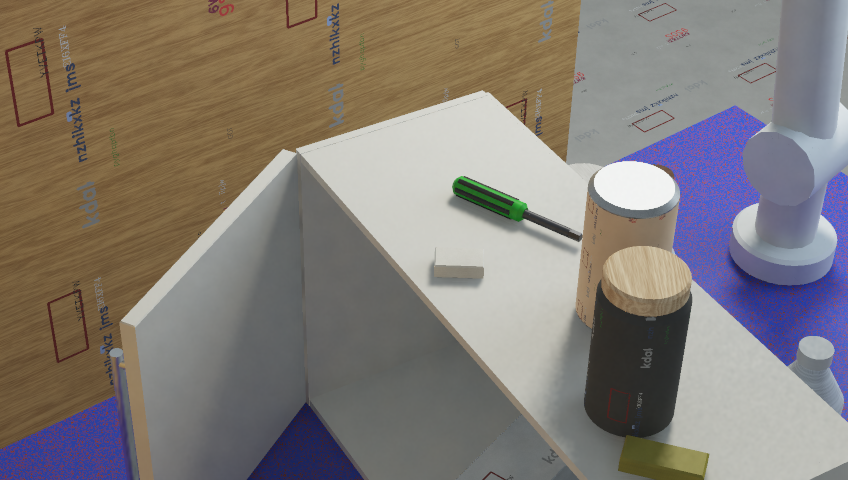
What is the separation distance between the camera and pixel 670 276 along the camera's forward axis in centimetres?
106.6

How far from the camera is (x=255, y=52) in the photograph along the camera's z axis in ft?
6.136

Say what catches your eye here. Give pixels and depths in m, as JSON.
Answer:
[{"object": "block", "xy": [661, 460], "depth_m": 1.094}]

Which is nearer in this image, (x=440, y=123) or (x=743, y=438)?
(x=743, y=438)

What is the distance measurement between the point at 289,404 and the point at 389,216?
29.6 cm

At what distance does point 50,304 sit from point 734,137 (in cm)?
83.4

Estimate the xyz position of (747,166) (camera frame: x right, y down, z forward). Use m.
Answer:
(0.337, -0.077, 1.681)

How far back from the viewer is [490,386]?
5.210 feet

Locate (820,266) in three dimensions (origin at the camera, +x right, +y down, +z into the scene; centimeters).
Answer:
(42.3, 2.8, 172.1)

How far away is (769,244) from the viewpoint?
172.9 centimetres

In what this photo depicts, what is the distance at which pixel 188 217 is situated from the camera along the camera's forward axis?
1.941 metres

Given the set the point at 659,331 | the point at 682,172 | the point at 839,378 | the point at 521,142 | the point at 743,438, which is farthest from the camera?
the point at 682,172

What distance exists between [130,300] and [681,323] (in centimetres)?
102.9

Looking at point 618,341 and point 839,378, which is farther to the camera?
point 839,378

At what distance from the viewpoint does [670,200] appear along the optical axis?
45.01 inches

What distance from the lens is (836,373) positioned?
5.331 feet

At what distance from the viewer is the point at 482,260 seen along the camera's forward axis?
1.259m

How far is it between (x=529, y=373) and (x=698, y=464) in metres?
0.149
